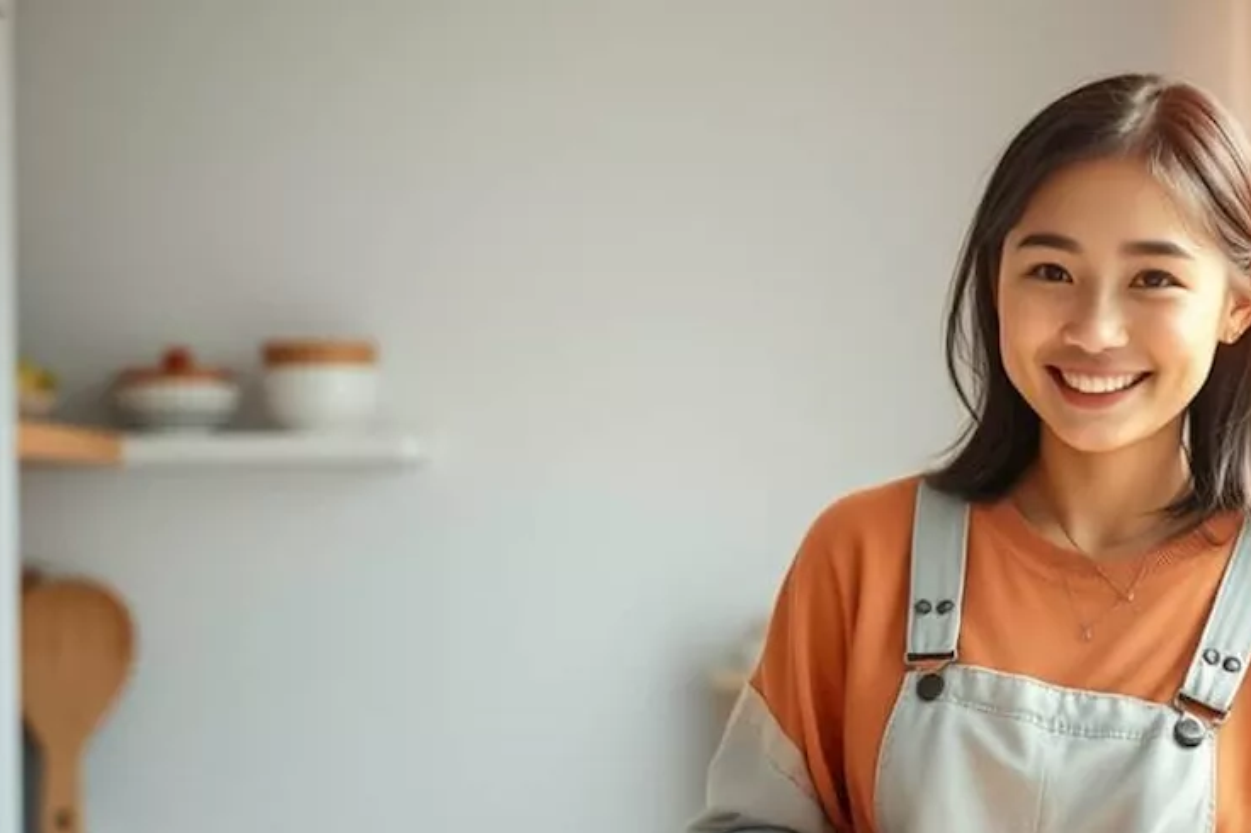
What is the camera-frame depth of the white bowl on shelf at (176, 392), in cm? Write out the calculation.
Opposite edges: (111, 389), (241, 389)
Actual span across the line of sight: about 18.1 cm
Apparent span = 241 - 111 = 130 px
Focal length: about 2630 px
Distance = focal length * actual span / apparent span = 2630 * 18.1 / 130 = 366.2 cm
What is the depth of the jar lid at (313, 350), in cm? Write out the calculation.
Opposite edges: (260, 352), (378, 351)
Actual span across the line of sight: about 16.2 cm
Apparent span = sqrt((378 - 260)^2 + (352 - 351)^2) = 118 px
Distance = focal length * actual span / apparent span = 2630 * 16.2 / 118 = 361.1 cm
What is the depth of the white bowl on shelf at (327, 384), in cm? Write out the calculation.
Opposite edges: (261, 384), (380, 384)
Actual span across the line of sight: about 16.4 cm
Apparent span = 380 - 261 = 119 px
Distance = focal length * actual span / apparent span = 2630 * 16.4 / 119 = 362.5 cm
